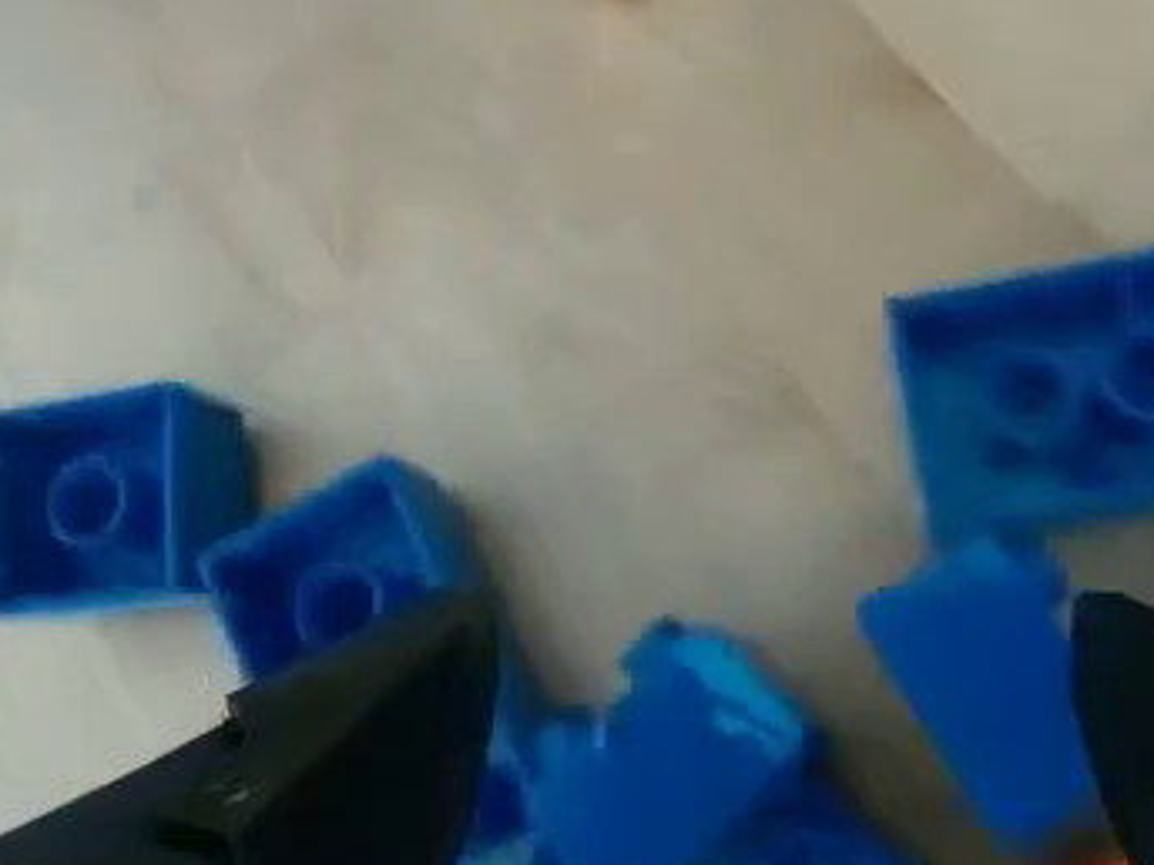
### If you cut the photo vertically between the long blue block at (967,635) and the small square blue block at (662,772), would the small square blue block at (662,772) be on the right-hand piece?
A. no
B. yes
A

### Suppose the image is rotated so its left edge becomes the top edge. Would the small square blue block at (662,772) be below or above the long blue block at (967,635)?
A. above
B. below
A

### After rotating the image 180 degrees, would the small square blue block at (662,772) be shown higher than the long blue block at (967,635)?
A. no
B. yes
B

